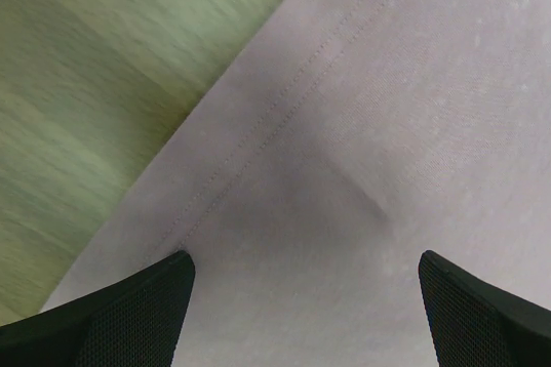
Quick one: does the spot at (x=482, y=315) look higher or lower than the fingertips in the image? The spot at (x=482, y=315) is lower in the image.
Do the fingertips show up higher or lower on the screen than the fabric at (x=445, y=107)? The fingertips are lower in the picture.
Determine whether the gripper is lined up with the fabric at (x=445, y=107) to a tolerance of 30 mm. no
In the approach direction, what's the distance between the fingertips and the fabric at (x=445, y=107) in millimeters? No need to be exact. Estimated 49 mm.
